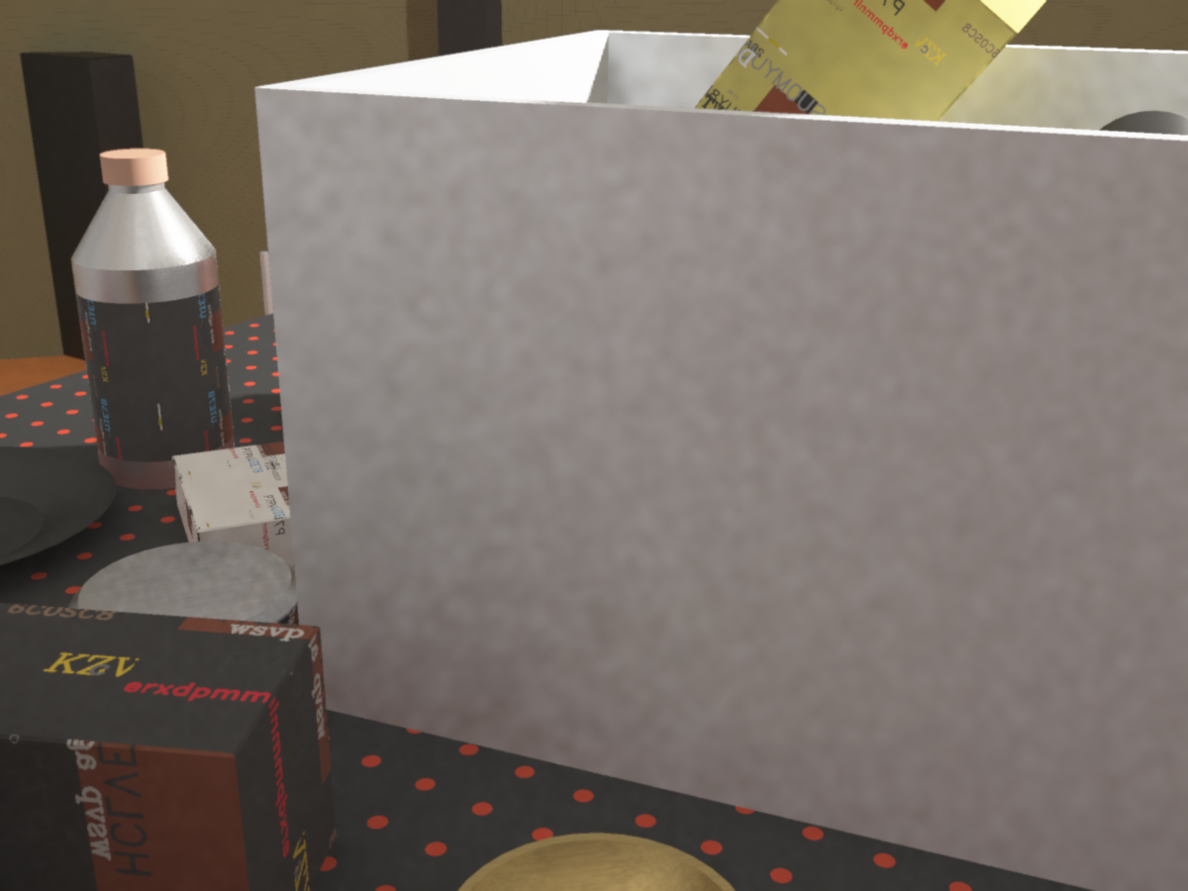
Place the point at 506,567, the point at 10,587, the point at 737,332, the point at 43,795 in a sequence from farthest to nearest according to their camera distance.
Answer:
1. the point at 10,587
2. the point at 506,567
3. the point at 737,332
4. the point at 43,795

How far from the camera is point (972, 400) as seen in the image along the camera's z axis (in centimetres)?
35.0

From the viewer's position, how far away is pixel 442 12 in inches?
125.97

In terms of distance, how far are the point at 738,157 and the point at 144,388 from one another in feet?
1.288

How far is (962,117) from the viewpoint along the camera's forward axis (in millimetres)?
601

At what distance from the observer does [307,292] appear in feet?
1.358

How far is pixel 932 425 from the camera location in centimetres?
35.6

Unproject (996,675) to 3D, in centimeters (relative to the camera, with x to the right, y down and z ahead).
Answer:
(11.7, 6.7, 37.4)

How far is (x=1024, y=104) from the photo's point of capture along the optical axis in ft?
1.936

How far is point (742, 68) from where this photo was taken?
0.396 metres

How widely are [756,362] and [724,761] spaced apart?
0.445 feet

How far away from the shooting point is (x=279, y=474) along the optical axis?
0.607m

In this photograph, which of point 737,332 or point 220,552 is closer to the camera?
point 737,332

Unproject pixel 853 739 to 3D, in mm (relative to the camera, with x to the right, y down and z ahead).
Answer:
(80, 90, 398)

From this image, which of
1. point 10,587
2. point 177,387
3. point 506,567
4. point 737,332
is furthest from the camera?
point 177,387

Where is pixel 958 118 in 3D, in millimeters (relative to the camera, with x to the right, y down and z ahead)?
(170, -152, 602)

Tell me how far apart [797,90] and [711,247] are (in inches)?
2.66

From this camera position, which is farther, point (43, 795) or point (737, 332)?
point (737, 332)

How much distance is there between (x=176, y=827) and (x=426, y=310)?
16.6 cm

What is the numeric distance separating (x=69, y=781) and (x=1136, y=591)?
0.284m

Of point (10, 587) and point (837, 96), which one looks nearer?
point (837, 96)

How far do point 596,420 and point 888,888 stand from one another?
16.5 centimetres

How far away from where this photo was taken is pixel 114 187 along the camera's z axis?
0.626m
